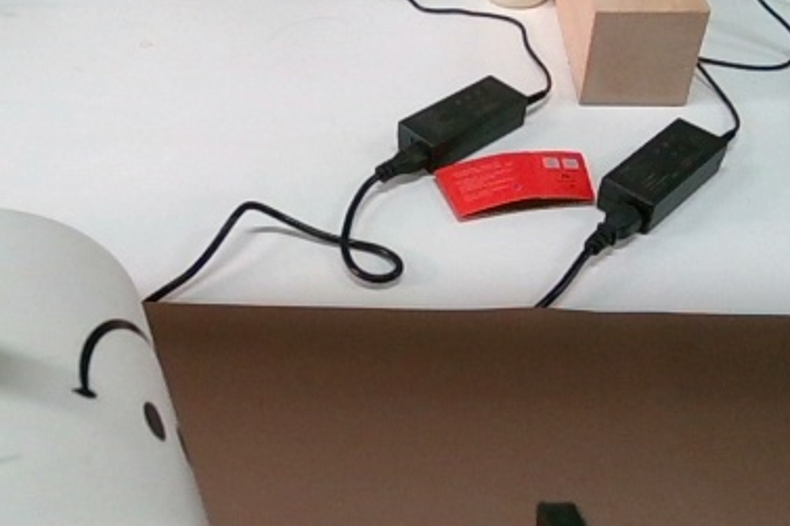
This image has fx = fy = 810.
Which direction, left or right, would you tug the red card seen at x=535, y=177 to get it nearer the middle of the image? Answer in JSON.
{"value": "left"}

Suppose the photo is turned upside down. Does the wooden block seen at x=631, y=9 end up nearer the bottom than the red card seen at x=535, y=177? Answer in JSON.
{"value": "yes"}

